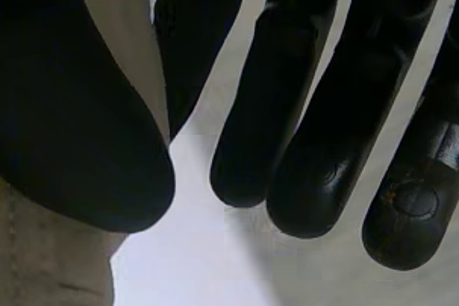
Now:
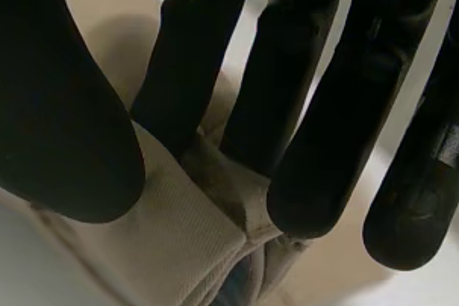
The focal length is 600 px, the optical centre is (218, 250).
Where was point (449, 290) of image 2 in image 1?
out of view
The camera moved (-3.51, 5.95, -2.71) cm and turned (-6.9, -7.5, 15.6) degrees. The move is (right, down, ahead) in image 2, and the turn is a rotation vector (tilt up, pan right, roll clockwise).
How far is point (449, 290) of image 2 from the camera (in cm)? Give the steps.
Same point in image 1: out of view, so can't triangulate
Depth ≈ 58.6 cm
